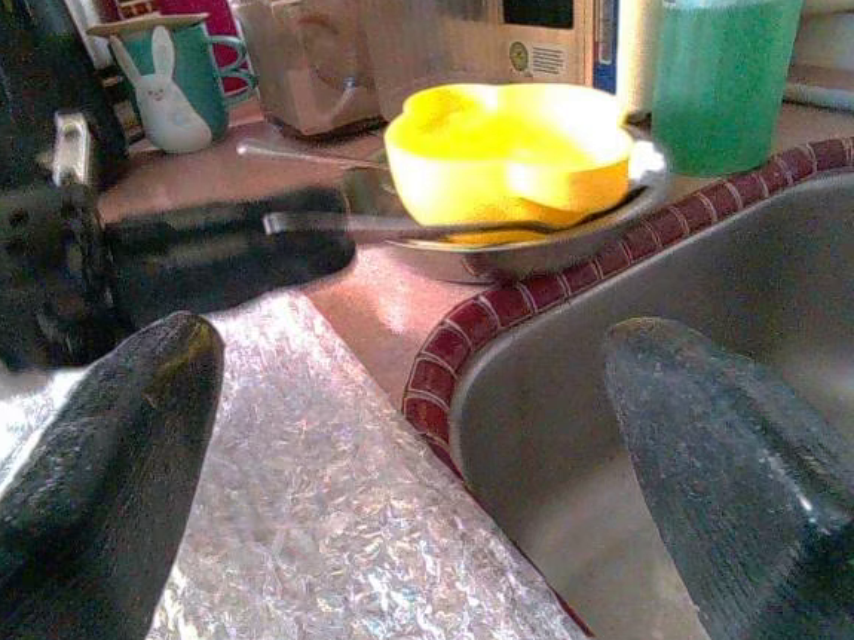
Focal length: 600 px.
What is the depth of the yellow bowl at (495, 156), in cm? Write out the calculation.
True size: about 9.8 cm
Edges: (388, 156), (628, 156)
Size in the image = 628 - 388 = 240 px
Depth = focal length * true size / size in the image = 600 * 9.8 / 240 = 24.5 cm
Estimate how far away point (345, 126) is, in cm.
45.9
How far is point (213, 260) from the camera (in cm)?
17.8
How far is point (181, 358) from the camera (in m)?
0.083
